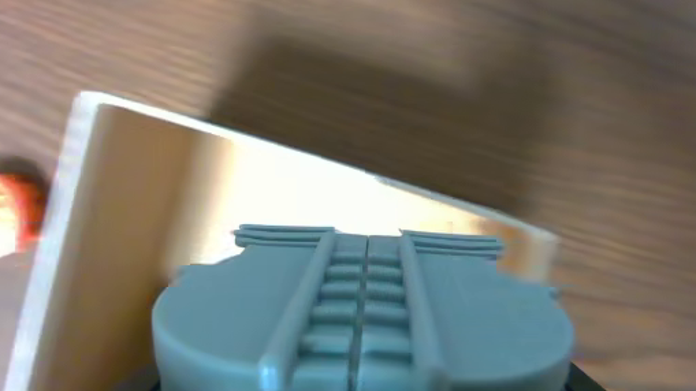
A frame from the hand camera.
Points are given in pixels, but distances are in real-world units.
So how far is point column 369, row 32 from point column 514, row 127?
Looks like 4.0in.

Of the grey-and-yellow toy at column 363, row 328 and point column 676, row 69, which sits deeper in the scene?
Point column 676, row 69, I'd say.

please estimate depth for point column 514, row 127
Somewhere near 10.2in.

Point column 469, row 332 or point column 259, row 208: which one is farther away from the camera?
Looks like point column 259, row 208.

